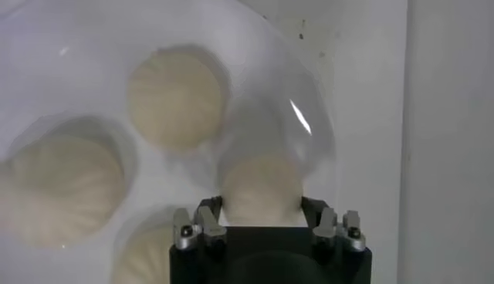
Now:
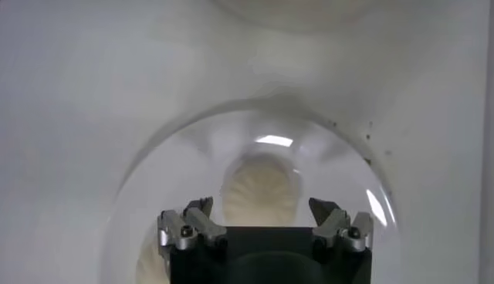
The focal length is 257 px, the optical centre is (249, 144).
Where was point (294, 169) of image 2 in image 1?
[219, 68]
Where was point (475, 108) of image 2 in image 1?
[400, 13]
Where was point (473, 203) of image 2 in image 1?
[399, 108]
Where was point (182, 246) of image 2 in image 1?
on the gripper
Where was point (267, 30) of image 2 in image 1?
out of view
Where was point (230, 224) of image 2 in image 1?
[140, 138]
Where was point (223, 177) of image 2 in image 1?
[125, 77]
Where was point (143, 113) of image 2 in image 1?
out of view
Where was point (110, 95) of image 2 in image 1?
out of view
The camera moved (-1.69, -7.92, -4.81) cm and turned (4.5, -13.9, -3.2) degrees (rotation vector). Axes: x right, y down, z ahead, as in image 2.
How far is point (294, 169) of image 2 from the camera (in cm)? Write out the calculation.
In image 1: (219, 68)
Lens distortion: small
Corrected for the turn = (219, 68) rotated by (-4.5, 13.9, 3.2) degrees = (285, 90)
Parallax in y = 90 - 169 = -79 px
Pixels from centre = 90 - 144 = -54 px
Depth = (focal length * move down - pixels from centre * move ahead) / parallax = (257 * (-7.92) - (-54) * (-4.81)) / (-79) = (-2035.44 - 259.74) / (-79) = -2295.18 / (-79) = 29.1 cm
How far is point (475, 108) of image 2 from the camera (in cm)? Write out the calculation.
In image 1: (400, 13)
Lens distortion: small
Corrected for the turn = (400, 13) rotated by (-4.5, 13.9, 3.2) degrees = (500, 26)
Parallax in y = 26 - 108 = -82 px
Pixels from centre = 26 - 144 = -118 px
Depth = (focal length * move down - pixels from centre * move ahead) / parallax = (257 * (-7.92) - (-118) * (-4.81)) / (-82) = (-2035.44 - 567.58) / (-82) = -2603.02 / (-82) = 31.7 cm
